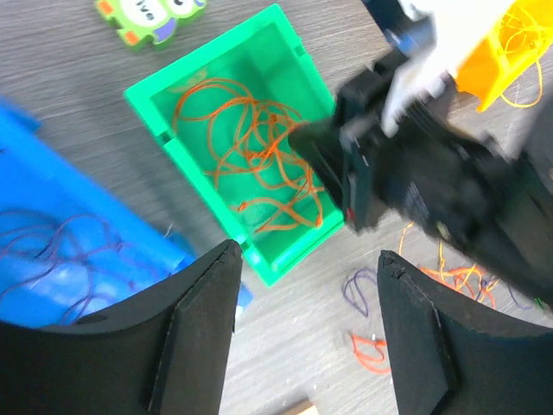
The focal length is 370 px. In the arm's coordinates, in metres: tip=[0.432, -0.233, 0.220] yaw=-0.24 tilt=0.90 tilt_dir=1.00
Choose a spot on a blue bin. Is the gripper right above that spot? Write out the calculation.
Blue bin: at (55, 254)
Going straight down, the gripper lands at: (242, 228)
Gap right in the image ≈ -0.128 m
Gap up in the image ≈ -0.022 m
Image right, in the arm's axes = (cos(yaw), sin(yaw)) = (cos(-0.24), sin(-0.24)) = (0.971, -0.238)
Image up, in the arm's axes = (-sin(yaw), cos(yaw)) = (0.238, 0.971)
Move = gap right · image right + gap up · image up = -0.128 · (0.971, -0.238) + (-0.022) · (0.238, 0.971) = (-0.130, 0.009) m
New position = tip + move = (0.432, -0.233) + (-0.130, 0.009) = (0.302, -0.224) m
Distance to move = √((-0.130)² + 0.009²) = 0.130 m
Lined up (within 0.02 m)? 0.130 ≥ 0.02, so no
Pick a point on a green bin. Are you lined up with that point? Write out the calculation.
Green bin: at (256, 56)
Going straight down, the gripper lands at: (242, 228)
Gap right in the image ≈ 0.022 m
Gap up in the image ≈ 0.139 m
Image right, in the arm's axes = (cos(yaw), sin(yaw)) = (cos(-0.24), sin(-0.24)) = (0.971, -0.238)
Image up, in the arm's axes = (-sin(yaw), cos(yaw)) = (0.238, 0.971)
Move = gap right · image right + gap up · image up = 0.022 · (0.971, -0.238) + 0.139 · (0.238, 0.971) = (0.054, 0.130) m
New position = tip + move = (0.432, -0.233) + (0.054, 0.130) = (0.486, -0.103) m
Distance to move = √(0.054² + 0.130²) = 0.141 m
Lined up (within 0.02 m)? 0.141 ≥ 0.02, so no
